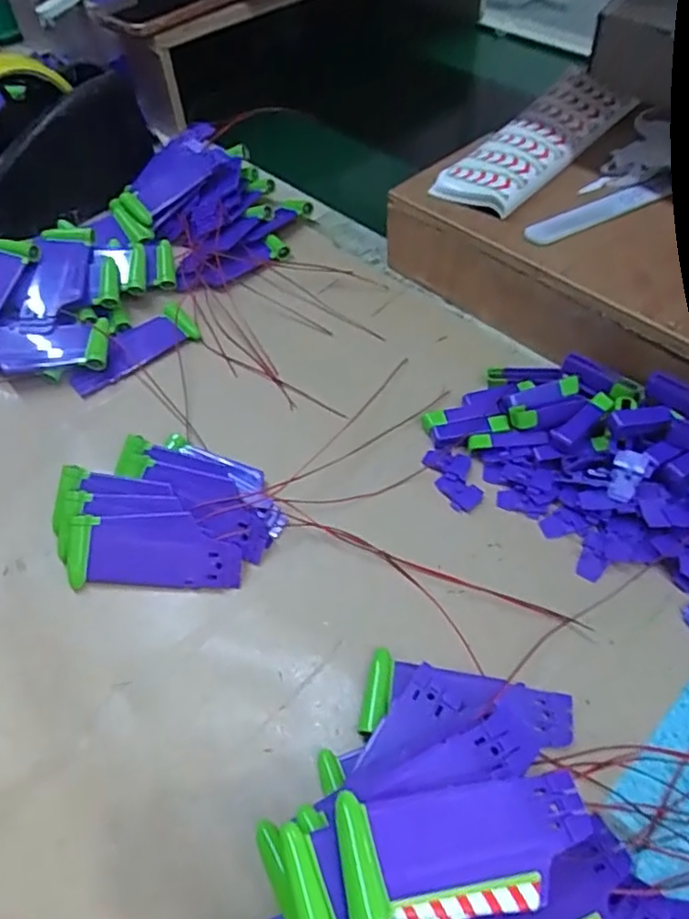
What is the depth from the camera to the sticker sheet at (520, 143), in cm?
43.4
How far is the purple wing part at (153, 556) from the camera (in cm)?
31.9
